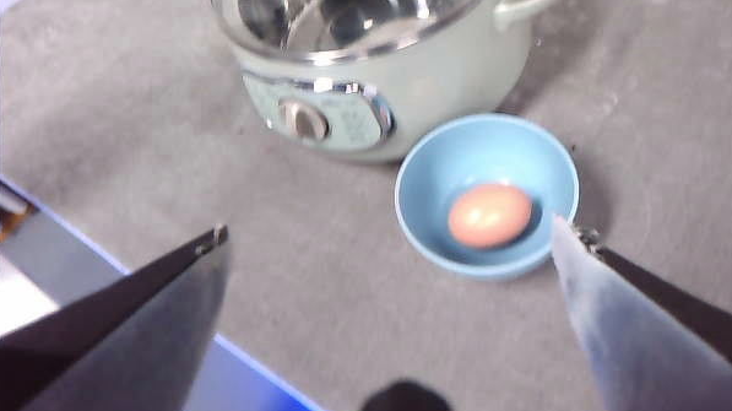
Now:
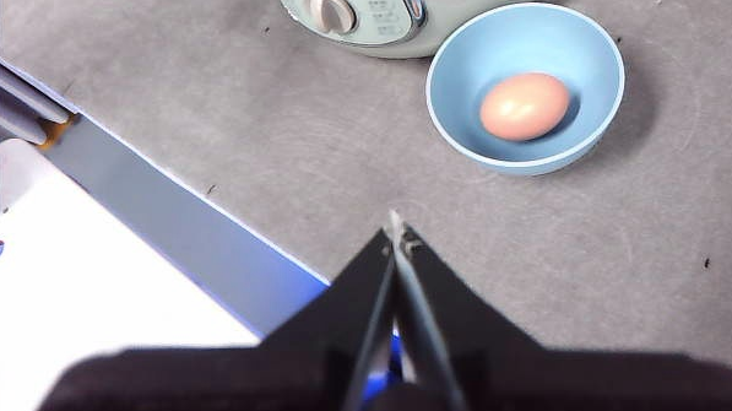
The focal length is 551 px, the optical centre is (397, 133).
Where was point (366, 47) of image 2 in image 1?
[337, 152]
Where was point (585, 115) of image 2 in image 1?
[546, 224]
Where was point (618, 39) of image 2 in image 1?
[572, 148]
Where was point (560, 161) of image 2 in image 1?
[524, 267]
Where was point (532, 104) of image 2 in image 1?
[498, 214]
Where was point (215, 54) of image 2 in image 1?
[188, 155]
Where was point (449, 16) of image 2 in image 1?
[416, 125]
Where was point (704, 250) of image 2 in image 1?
hidden
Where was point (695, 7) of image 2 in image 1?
[641, 119]
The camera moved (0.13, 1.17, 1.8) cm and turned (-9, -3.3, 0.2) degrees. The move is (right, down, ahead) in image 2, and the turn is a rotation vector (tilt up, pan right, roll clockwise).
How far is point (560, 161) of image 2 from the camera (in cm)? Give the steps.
In image 1: (524, 267)
Lens distortion: small
Without the rotation = (524, 267) rotated by (9, 3.3, -0.2) degrees = (555, 179)
Disparity in y = 179 - 161 = 18 px
Pixels from centre = 179 - 133 = 46 px
Depth = (focal length × move down - pixels from centre × move ahead) / disparity = (551 × 1.17 - 46 × 1.8) / 18 = (644.67 - 82.8) / 18 = 561.87 / 18 = 31.2 cm
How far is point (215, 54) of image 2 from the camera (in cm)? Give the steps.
In image 1: (188, 155)
Lens distortion: small
Without the rotation = (188, 155) rotated by (9, 3.3, -0.2) degrees = (222, 69)
Disparity in y = 69 - 54 = 15 px
Pixels from centre = 69 - 133 = -64 px
Depth = (focal length × move down - pixels from centre × move ahead) / disparity = (551 × 1.17 - (-64) × 1.8) / 15 = (644.67 - (-115.2)) / 15 = 759.87 / 15 = 50.7 cm
